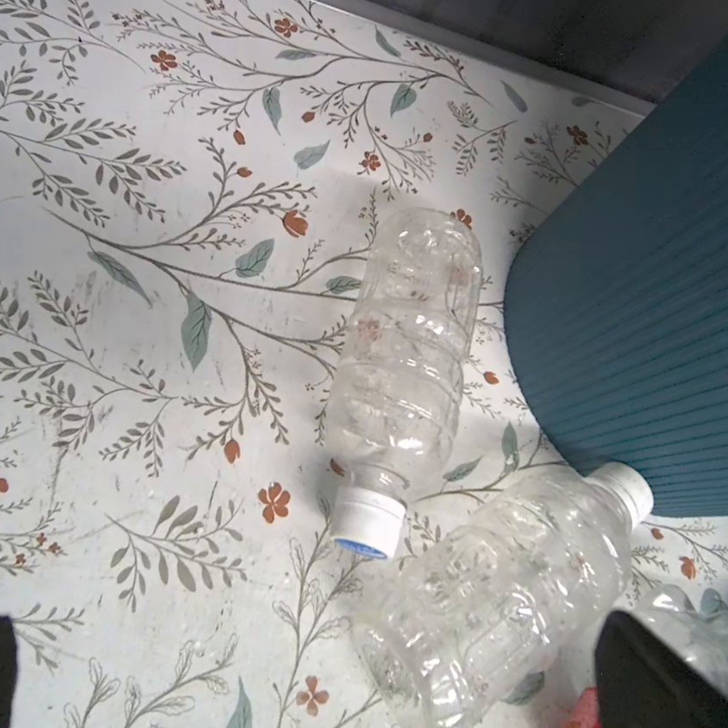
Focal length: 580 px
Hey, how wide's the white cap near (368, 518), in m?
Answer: about 0.032 m
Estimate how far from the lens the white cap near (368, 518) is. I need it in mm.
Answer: about 252 mm
